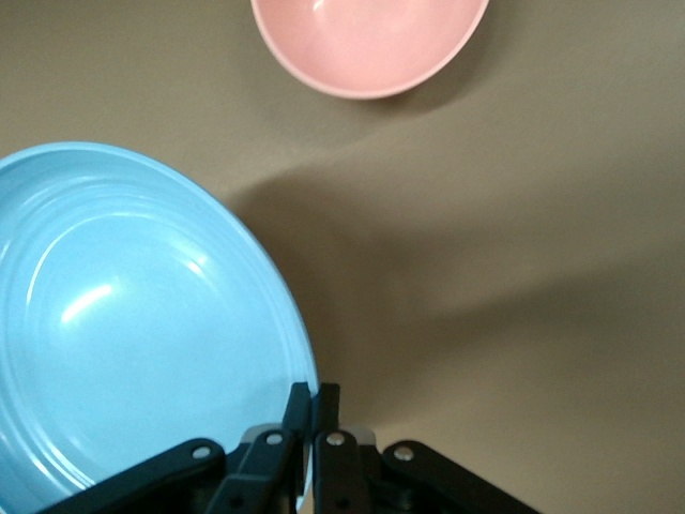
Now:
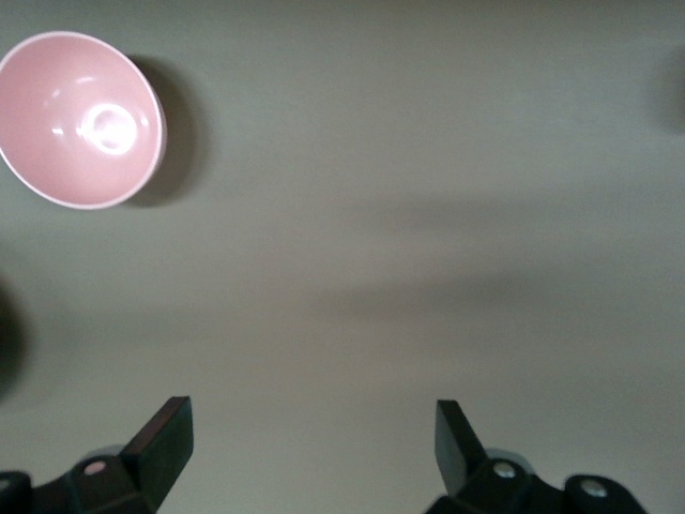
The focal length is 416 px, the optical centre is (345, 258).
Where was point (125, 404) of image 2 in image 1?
[448, 407]
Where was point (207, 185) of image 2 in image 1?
[522, 45]
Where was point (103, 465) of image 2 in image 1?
on the gripper
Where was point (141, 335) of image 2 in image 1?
[458, 299]
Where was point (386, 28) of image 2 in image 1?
out of view
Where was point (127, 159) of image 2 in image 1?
[411, 34]
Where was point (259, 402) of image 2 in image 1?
[659, 368]
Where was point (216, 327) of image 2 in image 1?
[570, 260]
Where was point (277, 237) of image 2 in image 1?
[652, 88]
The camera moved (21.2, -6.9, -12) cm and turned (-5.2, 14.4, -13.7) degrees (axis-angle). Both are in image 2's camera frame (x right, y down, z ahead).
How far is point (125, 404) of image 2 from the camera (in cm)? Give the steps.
Match in image 1: (448, 407)
Lens distortion: small
Without the rotation = (448, 407) rotated by (5.2, -14.4, 13.7) degrees = (309, 370)
Shift in x = 309 - 125 = 184 px
Pixels from centre = 309 - 345 = -36 px
Depth = (focal length * move right - pixels from centre * move ahead) / shift = (416 * 21.2 - (-36) * (-12)) / 184 = (8819.2 - 432) / 184 = 8387.2 / 184 = 45.6 cm
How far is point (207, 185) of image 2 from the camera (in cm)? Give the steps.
Match in image 1: (522, 45)
Lens distortion: small
Without the rotation = (522, 45) rotated by (5.2, -14.4, 13.7) degrees = (461, 51)
Shift in x = 461 - 207 = 254 px
Pixels from centre = 461 - 345 = 116 px
Depth = (focal length * move right - pixels from centre * move ahead) / shift = (416 * 21.2 - 116 * (-12)) / 254 = (8819.2 - (-1392)) / 254 = 10211.2 / 254 = 40.2 cm
